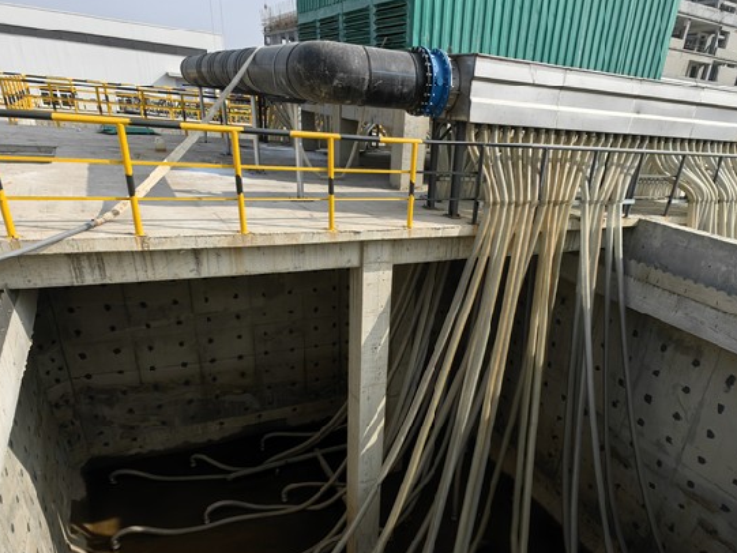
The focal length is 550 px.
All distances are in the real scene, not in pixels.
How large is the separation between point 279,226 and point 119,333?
4.58 metres

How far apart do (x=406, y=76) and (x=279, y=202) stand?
207 centimetres

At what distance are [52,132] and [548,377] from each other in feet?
37.8

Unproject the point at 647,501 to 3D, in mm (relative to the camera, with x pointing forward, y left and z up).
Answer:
(5997, -3458, -2773)

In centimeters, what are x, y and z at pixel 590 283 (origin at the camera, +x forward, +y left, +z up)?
(630, -267, -11)

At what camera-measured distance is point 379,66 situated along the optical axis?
670cm

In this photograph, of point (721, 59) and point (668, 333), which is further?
point (721, 59)

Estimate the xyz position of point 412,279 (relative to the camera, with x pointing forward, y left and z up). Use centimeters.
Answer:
(746, -64, -10)

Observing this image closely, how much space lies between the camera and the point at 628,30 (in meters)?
9.45

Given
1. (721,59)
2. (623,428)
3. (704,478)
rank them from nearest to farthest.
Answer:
(704,478), (623,428), (721,59)

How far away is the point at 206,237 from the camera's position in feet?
17.3

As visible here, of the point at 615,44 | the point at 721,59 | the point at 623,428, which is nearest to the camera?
the point at 623,428

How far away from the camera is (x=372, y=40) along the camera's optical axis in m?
9.91

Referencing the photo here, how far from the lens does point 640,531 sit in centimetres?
666

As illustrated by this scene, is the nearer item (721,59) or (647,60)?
(647,60)

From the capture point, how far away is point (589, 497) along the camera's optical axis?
7309 millimetres

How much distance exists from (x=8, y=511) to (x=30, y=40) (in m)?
40.7

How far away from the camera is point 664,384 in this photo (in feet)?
21.7

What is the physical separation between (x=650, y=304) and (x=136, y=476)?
807cm

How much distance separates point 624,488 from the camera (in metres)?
6.87

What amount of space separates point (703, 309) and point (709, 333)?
28 centimetres

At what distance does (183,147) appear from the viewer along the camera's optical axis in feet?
18.5
